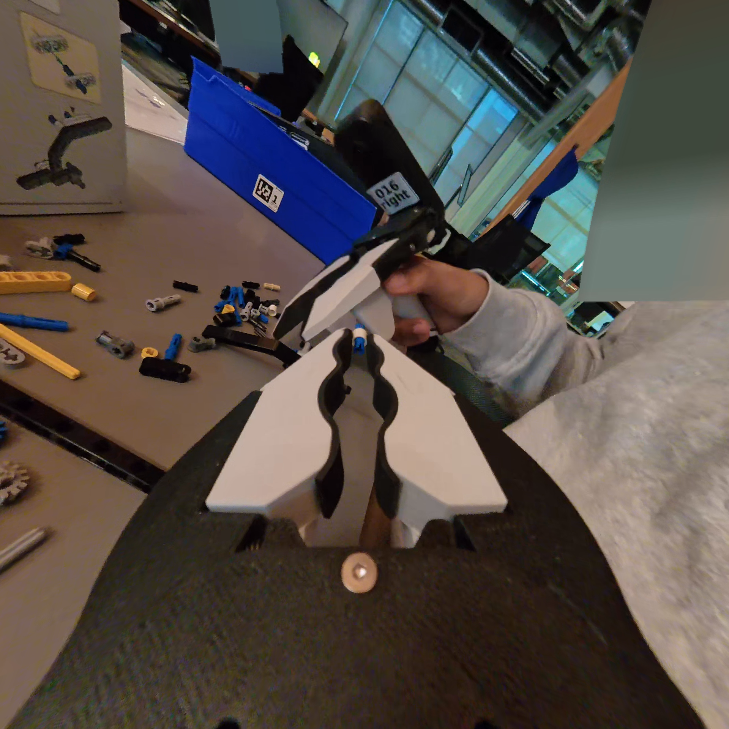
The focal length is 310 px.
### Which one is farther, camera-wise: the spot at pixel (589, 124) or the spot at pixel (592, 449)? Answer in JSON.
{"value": "spot at pixel (589, 124)"}

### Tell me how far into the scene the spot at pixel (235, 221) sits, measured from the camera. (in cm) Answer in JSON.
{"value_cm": 36.6}

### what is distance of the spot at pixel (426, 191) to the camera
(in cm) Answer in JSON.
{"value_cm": 25.7}

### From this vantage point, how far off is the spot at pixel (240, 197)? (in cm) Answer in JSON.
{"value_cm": 43.1}

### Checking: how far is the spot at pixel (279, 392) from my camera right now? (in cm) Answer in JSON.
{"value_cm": 9.5}

